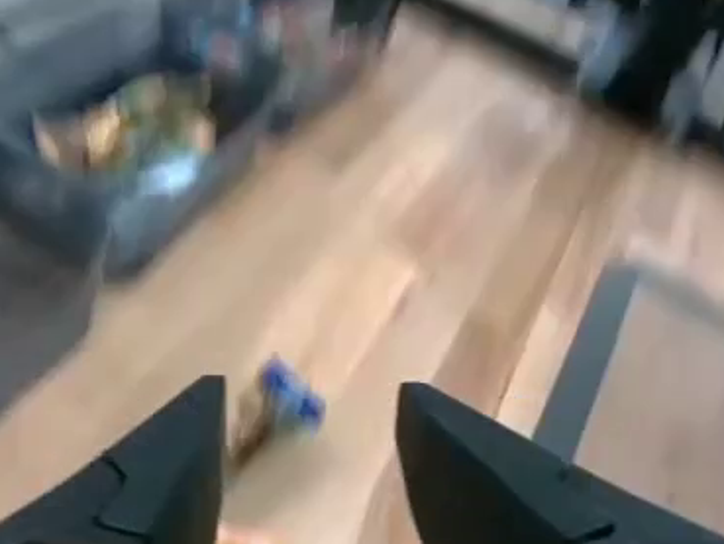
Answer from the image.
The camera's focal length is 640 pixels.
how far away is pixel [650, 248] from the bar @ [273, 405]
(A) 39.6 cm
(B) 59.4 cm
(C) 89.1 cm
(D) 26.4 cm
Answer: A
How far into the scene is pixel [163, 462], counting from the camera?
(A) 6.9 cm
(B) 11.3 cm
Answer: A
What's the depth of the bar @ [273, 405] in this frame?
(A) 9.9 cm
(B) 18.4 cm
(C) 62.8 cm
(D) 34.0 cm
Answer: D
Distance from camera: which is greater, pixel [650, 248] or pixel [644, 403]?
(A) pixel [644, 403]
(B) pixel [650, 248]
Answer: B
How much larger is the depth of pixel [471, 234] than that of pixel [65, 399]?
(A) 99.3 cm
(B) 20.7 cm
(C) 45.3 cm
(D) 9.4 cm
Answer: B
